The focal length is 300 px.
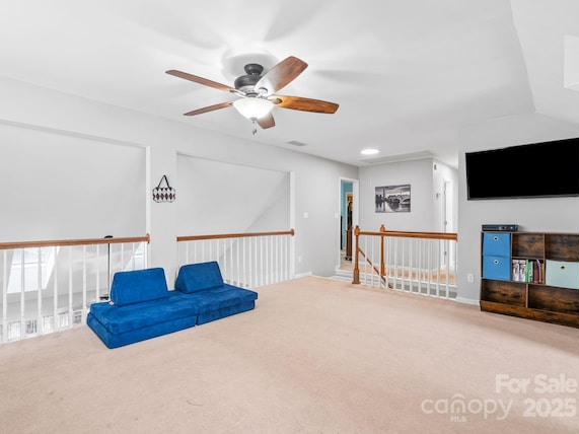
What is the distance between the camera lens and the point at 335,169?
674cm

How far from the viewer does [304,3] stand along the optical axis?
5.76 feet

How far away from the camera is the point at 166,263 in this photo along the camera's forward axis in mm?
3792

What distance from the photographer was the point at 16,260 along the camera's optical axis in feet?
14.2

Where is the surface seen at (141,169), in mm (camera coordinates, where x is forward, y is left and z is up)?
(4072, 2085, 662)

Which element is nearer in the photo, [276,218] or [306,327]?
[306,327]

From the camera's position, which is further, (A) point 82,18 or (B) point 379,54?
(B) point 379,54

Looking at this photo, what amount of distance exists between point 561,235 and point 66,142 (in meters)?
5.73

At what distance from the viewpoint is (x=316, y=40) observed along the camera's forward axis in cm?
212

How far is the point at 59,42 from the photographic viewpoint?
2.09 metres

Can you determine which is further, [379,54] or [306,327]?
[306,327]

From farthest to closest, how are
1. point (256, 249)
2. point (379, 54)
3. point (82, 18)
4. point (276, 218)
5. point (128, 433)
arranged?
point (276, 218) → point (256, 249) → point (379, 54) → point (82, 18) → point (128, 433)

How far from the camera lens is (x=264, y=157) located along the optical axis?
5.08 meters

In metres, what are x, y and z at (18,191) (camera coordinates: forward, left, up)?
(3.42, 3.26, 0.31)

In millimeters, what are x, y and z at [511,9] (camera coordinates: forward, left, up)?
(1800, -1292, 1212)

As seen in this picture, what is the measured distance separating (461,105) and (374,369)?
2997 mm

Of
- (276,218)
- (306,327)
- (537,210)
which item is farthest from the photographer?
(276,218)

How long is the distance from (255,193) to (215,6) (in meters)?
4.14

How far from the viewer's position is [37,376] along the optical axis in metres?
2.08

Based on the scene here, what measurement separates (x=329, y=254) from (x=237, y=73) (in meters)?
4.73

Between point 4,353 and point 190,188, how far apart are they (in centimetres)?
303

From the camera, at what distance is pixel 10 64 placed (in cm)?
239

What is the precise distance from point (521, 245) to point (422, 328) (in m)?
1.68
